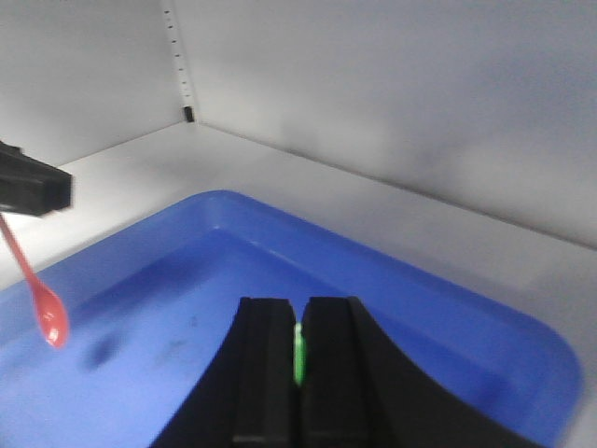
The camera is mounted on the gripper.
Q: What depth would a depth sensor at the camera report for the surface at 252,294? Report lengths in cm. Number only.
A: 33.8
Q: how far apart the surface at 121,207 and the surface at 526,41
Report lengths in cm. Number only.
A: 40.1
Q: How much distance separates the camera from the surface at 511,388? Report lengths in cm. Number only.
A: 25.0
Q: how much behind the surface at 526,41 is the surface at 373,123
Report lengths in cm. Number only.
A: 13.2
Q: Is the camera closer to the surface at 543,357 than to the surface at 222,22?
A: Yes.
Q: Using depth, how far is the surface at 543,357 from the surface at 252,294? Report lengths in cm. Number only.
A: 18.8
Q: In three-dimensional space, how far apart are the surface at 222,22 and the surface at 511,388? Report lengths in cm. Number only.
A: 50.6
